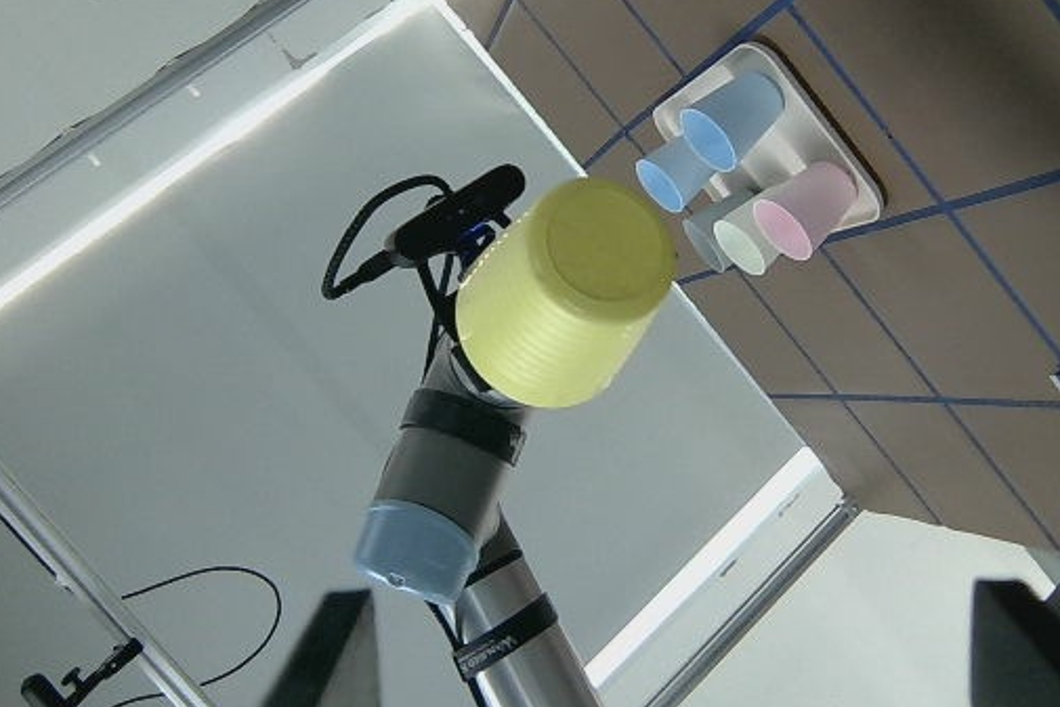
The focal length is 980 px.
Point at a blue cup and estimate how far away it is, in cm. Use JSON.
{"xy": [672, 173], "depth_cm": 110.1}
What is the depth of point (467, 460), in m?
0.621
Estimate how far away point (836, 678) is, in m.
2.734
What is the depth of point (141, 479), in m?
2.374
